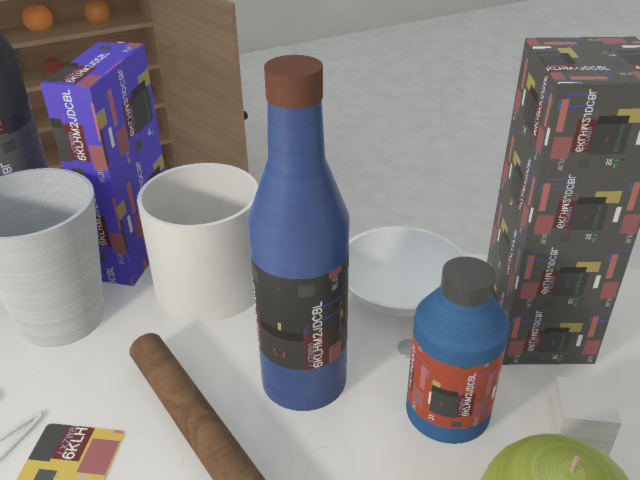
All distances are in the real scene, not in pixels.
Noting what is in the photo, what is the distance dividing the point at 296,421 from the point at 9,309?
22.4 centimetres

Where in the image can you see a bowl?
[397,267]

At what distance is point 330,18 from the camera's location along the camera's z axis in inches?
135.80

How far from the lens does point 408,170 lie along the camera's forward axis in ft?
7.874

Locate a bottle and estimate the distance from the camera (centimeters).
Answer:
[299,246], 37.5 centimeters

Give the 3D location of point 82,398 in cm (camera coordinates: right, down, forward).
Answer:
(-16.4, 10.9, 46.8)

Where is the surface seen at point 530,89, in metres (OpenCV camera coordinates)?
(0.127, -0.091, 0.410)

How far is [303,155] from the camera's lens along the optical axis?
359 mm

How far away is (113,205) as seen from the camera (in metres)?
0.517

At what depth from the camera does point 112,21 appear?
206.9 centimetres

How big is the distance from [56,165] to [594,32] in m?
2.778

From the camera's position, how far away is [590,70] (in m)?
0.375

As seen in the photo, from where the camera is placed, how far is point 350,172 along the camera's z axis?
2393mm

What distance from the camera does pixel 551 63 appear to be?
0.384 meters

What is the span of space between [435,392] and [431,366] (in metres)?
0.020

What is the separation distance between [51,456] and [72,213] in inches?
7.15

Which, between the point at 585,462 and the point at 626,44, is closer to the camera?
the point at 585,462

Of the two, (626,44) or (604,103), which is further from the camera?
(626,44)

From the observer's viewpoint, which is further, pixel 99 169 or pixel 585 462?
pixel 99 169
